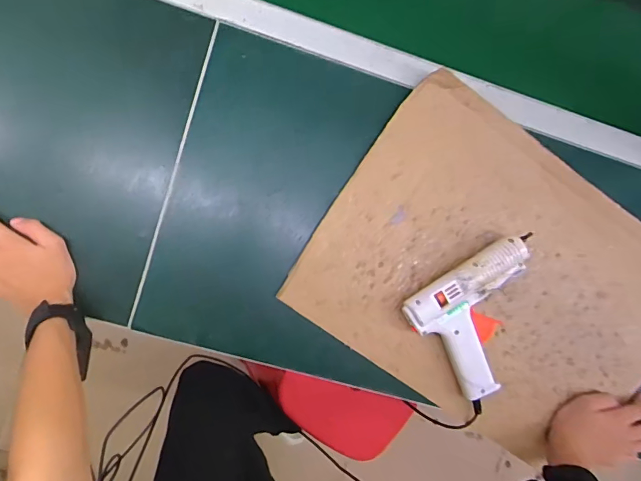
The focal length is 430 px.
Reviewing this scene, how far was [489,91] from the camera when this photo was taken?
2.050 feet

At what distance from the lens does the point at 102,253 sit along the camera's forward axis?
513mm

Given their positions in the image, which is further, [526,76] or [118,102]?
[526,76]

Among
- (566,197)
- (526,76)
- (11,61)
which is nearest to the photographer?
(11,61)

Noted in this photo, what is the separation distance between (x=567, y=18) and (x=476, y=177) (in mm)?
769

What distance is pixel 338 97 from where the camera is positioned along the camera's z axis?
0.564 m

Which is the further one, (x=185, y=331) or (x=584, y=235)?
(x=584, y=235)

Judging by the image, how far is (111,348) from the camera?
3.888 feet

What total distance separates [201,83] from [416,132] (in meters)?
0.278

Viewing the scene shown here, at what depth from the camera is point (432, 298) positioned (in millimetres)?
553

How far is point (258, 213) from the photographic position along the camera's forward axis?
0.545m

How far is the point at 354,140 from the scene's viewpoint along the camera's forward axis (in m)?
0.566

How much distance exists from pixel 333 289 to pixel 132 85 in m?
0.363

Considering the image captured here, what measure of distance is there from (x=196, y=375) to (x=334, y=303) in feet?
0.981

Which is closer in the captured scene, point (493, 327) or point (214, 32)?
point (214, 32)

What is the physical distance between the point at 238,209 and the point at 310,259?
0.111 m

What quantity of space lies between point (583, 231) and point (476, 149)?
184 millimetres

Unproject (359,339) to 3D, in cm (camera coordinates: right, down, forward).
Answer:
(4.9, 12.9, 57.1)

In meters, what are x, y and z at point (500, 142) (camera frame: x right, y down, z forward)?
(0.232, -0.129, 0.595)

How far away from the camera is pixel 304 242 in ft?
1.839

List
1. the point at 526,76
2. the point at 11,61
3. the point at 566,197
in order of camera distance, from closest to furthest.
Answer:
the point at 11,61 → the point at 566,197 → the point at 526,76

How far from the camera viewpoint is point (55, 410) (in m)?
0.328

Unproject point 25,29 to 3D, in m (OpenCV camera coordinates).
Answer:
(-0.359, -0.257, 0.494)
